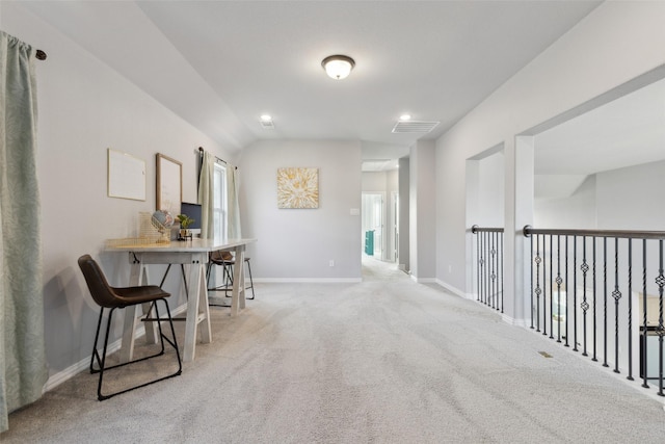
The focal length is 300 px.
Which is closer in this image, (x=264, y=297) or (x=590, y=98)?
(x=590, y=98)

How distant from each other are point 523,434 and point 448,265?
3.53m

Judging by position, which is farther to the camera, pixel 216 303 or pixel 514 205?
pixel 216 303

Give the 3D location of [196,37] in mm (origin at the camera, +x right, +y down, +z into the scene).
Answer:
(-1094, -1484, 2441)

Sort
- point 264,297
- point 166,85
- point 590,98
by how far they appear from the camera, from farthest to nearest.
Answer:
point 264,297 > point 166,85 > point 590,98

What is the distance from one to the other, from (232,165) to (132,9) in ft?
10.3

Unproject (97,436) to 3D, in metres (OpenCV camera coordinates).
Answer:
(-1.15, 1.05, 1.48)

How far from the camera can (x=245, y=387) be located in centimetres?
192

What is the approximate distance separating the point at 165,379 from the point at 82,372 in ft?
2.11

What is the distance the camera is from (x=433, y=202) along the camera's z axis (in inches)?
212

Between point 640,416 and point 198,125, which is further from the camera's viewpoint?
point 198,125

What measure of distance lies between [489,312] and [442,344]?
1.32 metres

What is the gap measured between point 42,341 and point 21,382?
8.2 inches

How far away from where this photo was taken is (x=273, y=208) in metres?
5.48

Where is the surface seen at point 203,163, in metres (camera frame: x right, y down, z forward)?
(-1.74, -0.78, 4.08)

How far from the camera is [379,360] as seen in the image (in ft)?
7.55

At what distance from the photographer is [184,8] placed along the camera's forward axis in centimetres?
209

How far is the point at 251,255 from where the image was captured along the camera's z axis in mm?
5445

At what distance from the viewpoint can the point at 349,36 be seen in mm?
2432

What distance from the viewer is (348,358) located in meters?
2.34

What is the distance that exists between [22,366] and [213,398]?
3.36 feet

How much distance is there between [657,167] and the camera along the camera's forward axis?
6277 mm

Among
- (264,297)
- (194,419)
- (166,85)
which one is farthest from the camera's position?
(264,297)
